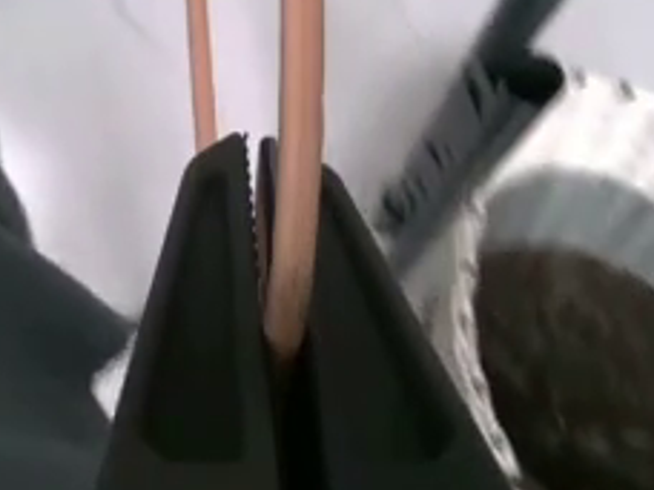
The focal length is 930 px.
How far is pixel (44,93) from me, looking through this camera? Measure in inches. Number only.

45.1

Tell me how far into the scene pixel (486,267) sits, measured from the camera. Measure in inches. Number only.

40.0

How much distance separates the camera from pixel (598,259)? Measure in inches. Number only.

40.2

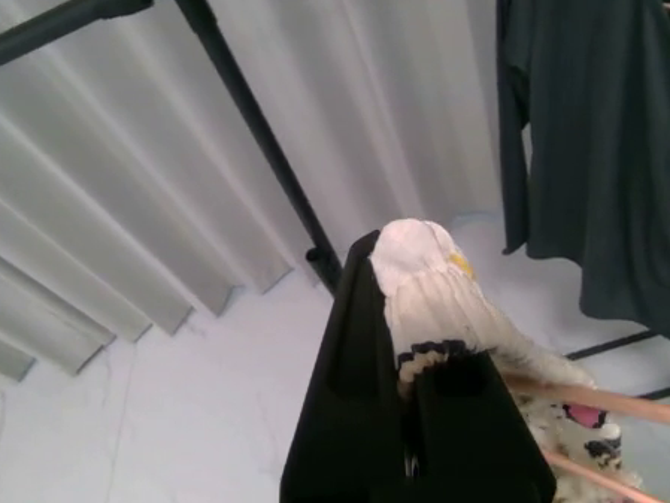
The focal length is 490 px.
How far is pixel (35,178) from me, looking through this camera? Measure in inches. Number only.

48.5

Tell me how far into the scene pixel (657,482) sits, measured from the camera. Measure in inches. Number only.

38.3

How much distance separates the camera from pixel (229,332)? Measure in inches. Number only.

63.7

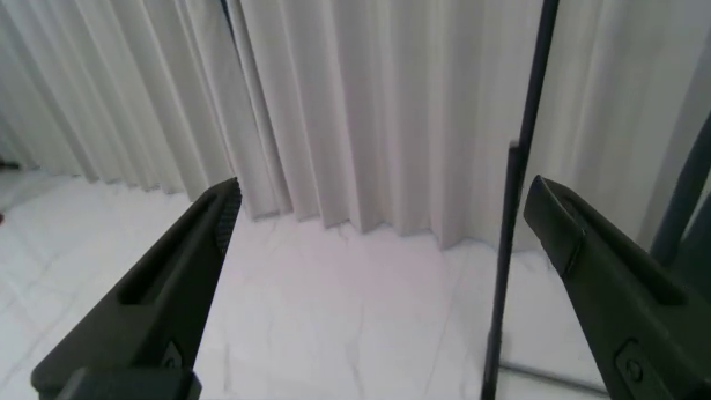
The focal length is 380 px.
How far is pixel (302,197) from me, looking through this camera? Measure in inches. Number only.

70.0

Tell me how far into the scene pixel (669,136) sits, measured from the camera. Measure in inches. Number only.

42.8

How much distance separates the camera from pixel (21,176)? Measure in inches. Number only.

104.8

